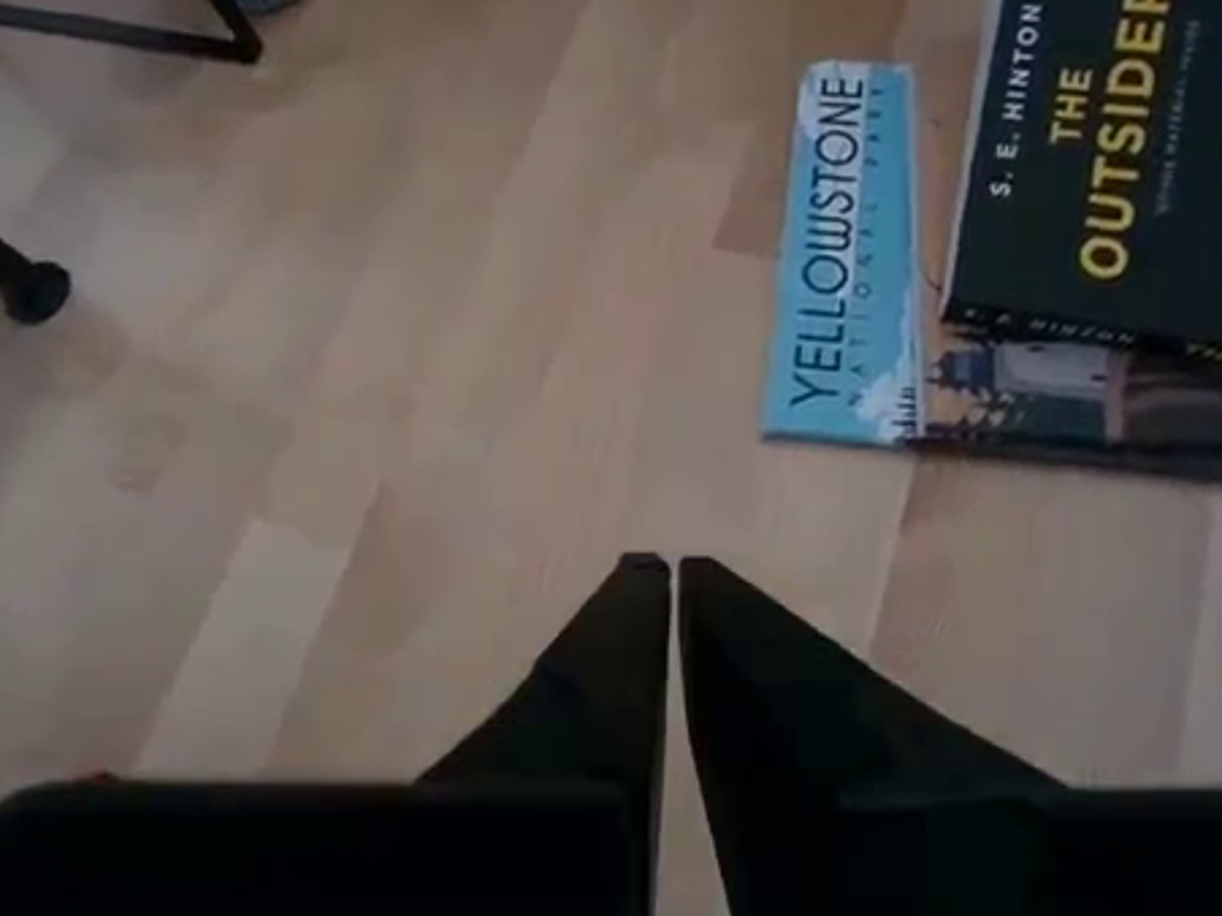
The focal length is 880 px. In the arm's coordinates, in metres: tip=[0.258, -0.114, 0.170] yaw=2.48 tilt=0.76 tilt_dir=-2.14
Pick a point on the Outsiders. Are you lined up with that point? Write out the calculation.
Outsiders: pixel (1217, 134)
Where the gripper would land, going straight down: (676, 727)
Offset right in the image ≈ 0.184 m
Offset up in the image ≈ 0.176 m
Image right, in the arm's axes = (cos(yaw), sin(yaw)) = (cos(2.48), sin(2.48)) = (-0.789, 0.614)
Image up, in the arm's axes = (-sin(yaw), cos(yaw)) = (-0.614, -0.789)
Move = offset right × image right + offset up × image up = 0.184 × (-0.789, 0.614) + 0.176 × (-0.614, -0.789) = (-0.253, -0.026) m
Goal = tip + move = (0.258, -0.114) + (-0.253, -0.026) = (0.005, -0.140) m
Length of the move = √((-0.253)² + (-0.026)²) = 0.254 m
Lined up (within 0.02 m)? 0.254 ≥ 0.02, so no
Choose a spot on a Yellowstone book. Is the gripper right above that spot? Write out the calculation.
Yellowstone book: pixel (849, 247)
Where the gripper would land, going straight down: (676, 727)
Offset right in the image ≈ 0.069 m
Offset up in the image ≈ 0.162 m
Image right, in the arm's axes = (cos(yaw), sin(yaw)) = (cos(2.48), sin(2.48)) = (-0.789, 0.614)
Image up, in the arm's axes = (-sin(yaw), cos(yaw)) = (-0.614, -0.789)
Move = offset right × image right + offset up × image up = 0.069 × (-0.789, 0.614) + 0.162 × (-0.614, -0.789) = (-0.154, -0.085) m
Goal = tip + move = (0.258, -0.114) + (-0.154, -0.085) = (0.104, -0.199) m
Length of the move = √((-0.154)² + (-0.085)²) = 0.176 m
Lined up (within 0.02 m)? 0.176 ≥ 0.02, so no
